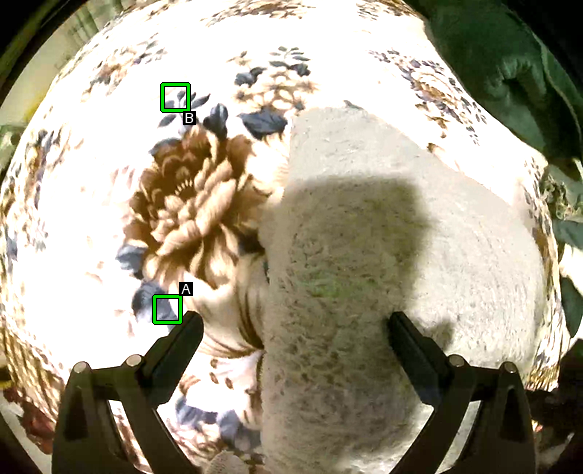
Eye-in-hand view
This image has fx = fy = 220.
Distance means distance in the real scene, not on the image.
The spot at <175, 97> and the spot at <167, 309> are 24.1 cm apart.
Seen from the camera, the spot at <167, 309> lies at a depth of 15.6 cm.
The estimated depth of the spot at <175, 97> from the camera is 20.0 cm.
